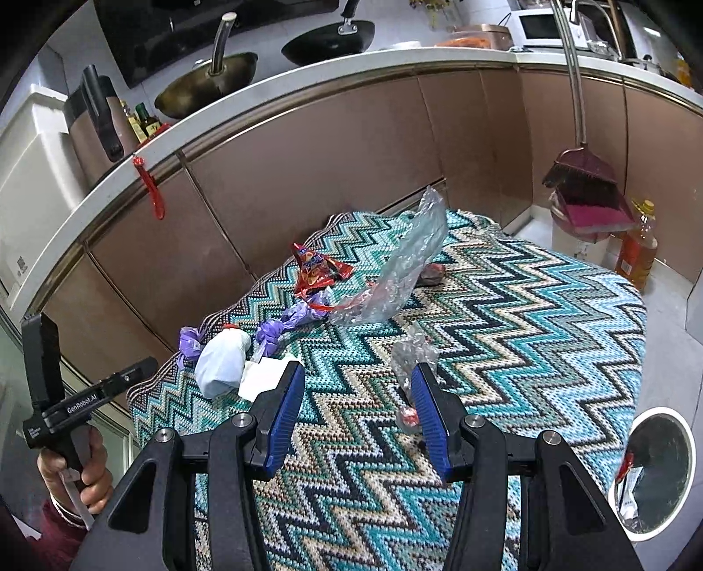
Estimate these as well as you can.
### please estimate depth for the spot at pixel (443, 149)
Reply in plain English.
Approximately 25.4 in.

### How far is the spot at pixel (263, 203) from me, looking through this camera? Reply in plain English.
19.2 in or so.

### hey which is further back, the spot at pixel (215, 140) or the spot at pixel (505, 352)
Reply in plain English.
The spot at pixel (215, 140).

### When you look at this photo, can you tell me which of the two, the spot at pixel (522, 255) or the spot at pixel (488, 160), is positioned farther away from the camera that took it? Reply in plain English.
Farther: the spot at pixel (488, 160)

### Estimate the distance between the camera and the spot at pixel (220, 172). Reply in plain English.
Around 16.2 in.

